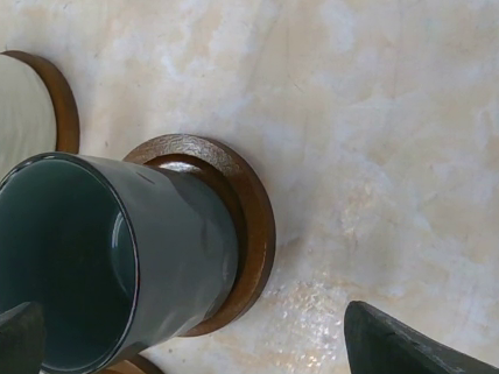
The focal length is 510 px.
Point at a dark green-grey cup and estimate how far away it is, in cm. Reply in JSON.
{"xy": [109, 246], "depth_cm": 27.8}
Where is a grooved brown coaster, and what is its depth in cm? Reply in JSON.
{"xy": [60, 91], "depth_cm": 31.5}
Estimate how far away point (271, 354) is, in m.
0.262
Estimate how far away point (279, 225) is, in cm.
25.4
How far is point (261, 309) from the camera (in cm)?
26.3
